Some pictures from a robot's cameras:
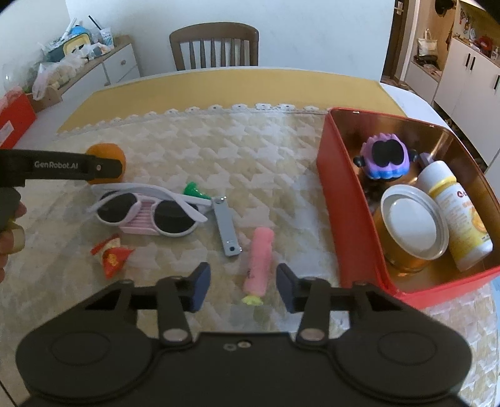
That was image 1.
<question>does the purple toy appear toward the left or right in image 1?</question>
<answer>right</answer>
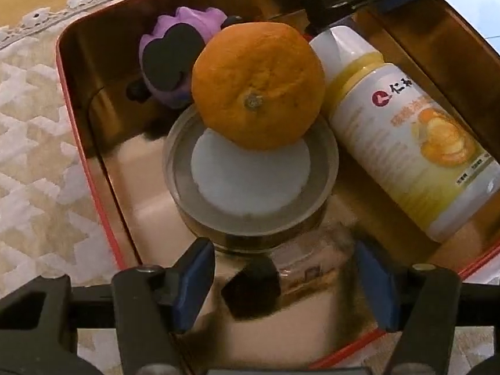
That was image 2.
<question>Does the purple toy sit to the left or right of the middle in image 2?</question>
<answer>left</answer>
